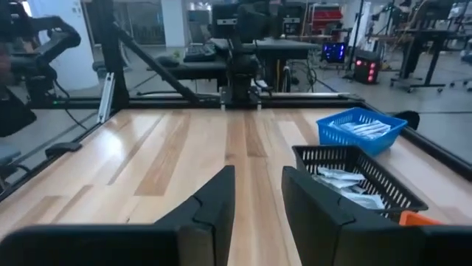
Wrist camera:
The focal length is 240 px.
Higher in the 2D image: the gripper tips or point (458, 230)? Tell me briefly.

In the 2D image, the gripper tips appear higher than point (458, 230).

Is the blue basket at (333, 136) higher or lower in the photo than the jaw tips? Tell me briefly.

The blue basket at (333, 136) is higher in the photo.

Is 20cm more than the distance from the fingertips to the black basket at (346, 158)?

No.

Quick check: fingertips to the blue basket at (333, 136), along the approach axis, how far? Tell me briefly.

32.6cm.

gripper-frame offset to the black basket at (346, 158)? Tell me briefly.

The gripper should go 17.0cm right, 11.9cm down and 25.7cm forward.

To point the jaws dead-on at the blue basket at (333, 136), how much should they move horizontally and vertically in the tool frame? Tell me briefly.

The gripper should go 17.2cm right and 10.7cm down.

